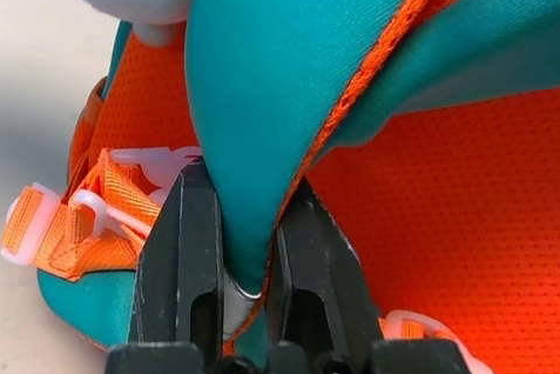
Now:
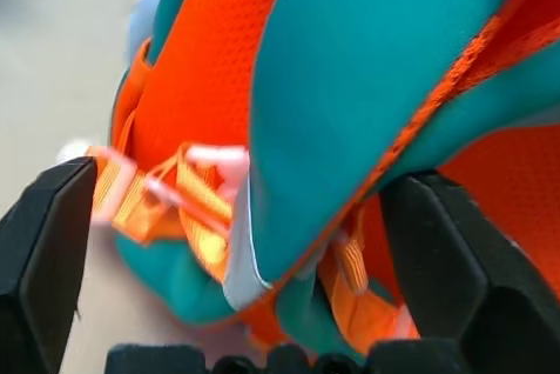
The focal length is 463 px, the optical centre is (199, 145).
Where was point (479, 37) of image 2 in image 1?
out of view
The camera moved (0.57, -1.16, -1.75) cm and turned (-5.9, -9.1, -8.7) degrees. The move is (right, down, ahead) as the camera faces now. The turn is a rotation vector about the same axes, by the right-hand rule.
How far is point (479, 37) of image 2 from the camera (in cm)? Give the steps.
Same point in image 1: out of view, so can't triangulate
Depth by eye ≈ 8.7 cm
